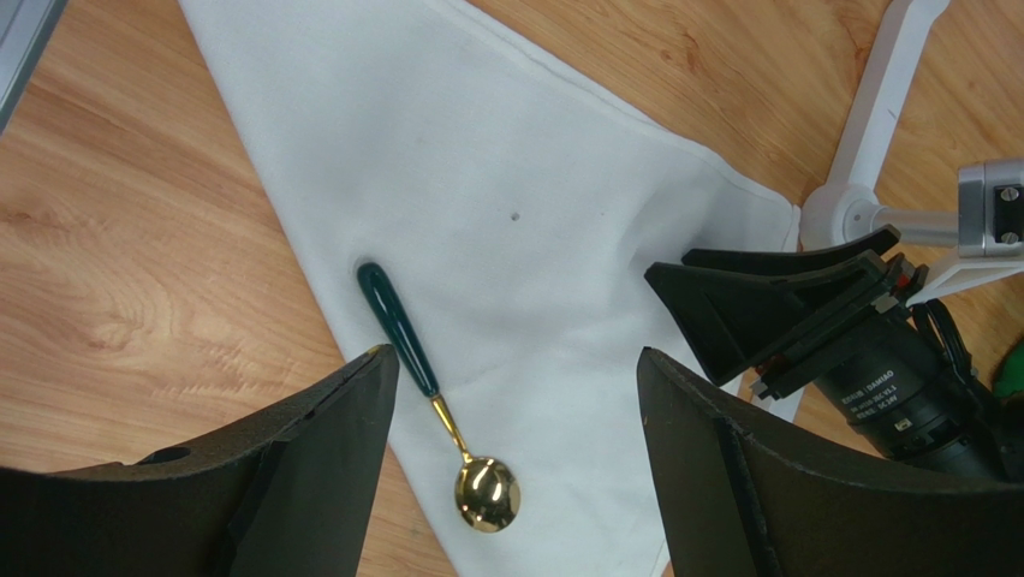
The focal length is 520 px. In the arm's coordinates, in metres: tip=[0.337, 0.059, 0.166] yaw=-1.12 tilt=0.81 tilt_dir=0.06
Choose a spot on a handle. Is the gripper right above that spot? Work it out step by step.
Handle: pixel (379, 291)
Spot straight below the gripper: (416, 288)
Gap right in the image ≈ -0.022 m
Gap up in the image ≈ 0.000 m
Image right, in the arm's axes = (cos(yaw), sin(yaw)) = (cos(-1.12), sin(-1.12)) = (0.436, -0.900)
Image up, in the arm's axes = (-sin(yaw), cos(yaw)) = (0.900, 0.436)
Move = gap right · image right + gap up · image up = -0.022 · (0.436, -0.900) + 0.000 · (0.900, 0.436) = (-0.010, 0.020) m
Goal = tip + move = (0.337, 0.059) + (-0.010, 0.020) = (0.327, 0.079) m
Length of the move = √((-0.010)² + 0.020²) = 0.022 m
Lined up (within 0.02 m)? 0.022 ≥ 0.02, so no
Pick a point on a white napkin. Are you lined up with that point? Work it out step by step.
White napkin: pixel (457, 165)
Spot straight below the gripper: (416, 288)
Gap right in the image ≈ 0.024 m
Gap up in the image ≈ 0.070 m
Image right, in the arm's axes = (cos(yaw), sin(yaw)) = (cos(-1.12), sin(-1.12)) = (0.436, -0.900)
Image up, in the arm's axes = (-sin(yaw), cos(yaw)) = (0.900, 0.436)
Move = gap right · image right + gap up · image up = 0.024 · (0.436, -0.900) + 0.070 · (0.900, 0.436) = (0.073, 0.009) m
Goal = tip + move = (0.337, 0.059) + (0.073, 0.009) = (0.410, 0.068) m
Length of the move = √(0.073² + 0.009²) = 0.074 m
Lined up (within 0.02 m)? 0.074 ≥ 0.02, so no
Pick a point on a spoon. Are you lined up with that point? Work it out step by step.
Spoon: pixel (484, 481)
Spot straight below the gripper: (416, 288)
Gap right in the image ≈ 0.041 m
Gap up in the image ≈ -0.125 m
Image right, in the arm's axes = (cos(yaw), sin(yaw)) = (cos(-1.12), sin(-1.12)) = (0.436, -0.900)
Image up, in the arm's axes = (-sin(yaw), cos(yaw)) = (0.900, 0.436)
Move = gap right · image right + gap up · image up = 0.041 · (0.436, -0.900) + (-0.125) · (0.900, 0.436) = (-0.095, -0.091) m
Goal = tip + move = (0.337, 0.059) + (-0.095, -0.091) = (0.242, -0.032) m
Length of the move = √((-0.095)² + (-0.091)²) = 0.132 m
Lined up (within 0.02 m)? 0.132 ≥ 0.02, so no
